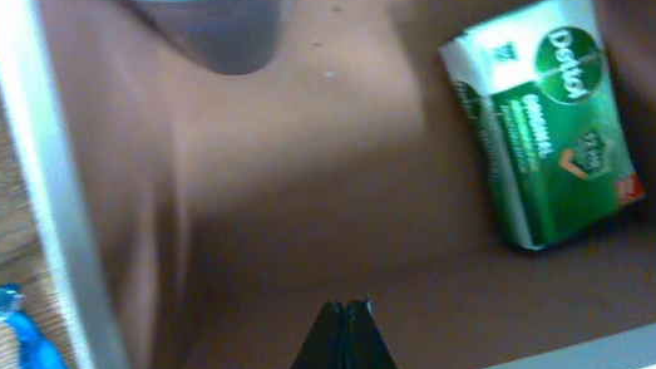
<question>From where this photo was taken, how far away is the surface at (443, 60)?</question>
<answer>16.8 cm.</answer>
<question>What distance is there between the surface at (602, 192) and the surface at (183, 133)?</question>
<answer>17.1 cm.</answer>
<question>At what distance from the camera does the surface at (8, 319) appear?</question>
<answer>16.2 cm.</answer>
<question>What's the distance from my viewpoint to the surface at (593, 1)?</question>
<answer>17.2 cm.</answer>
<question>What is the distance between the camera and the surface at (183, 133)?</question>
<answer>16.7 cm.</answer>
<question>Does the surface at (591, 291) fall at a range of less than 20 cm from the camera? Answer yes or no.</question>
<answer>Yes.</answer>
